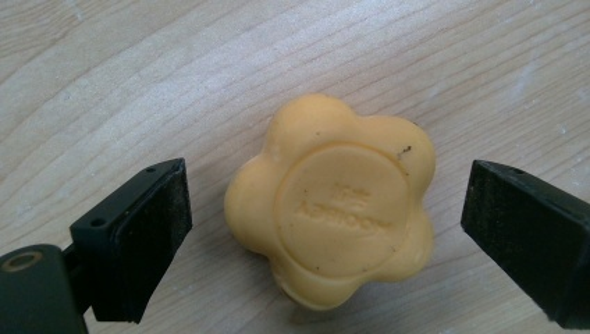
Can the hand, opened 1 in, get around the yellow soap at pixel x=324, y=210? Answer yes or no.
no

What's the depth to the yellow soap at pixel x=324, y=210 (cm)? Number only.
8.2

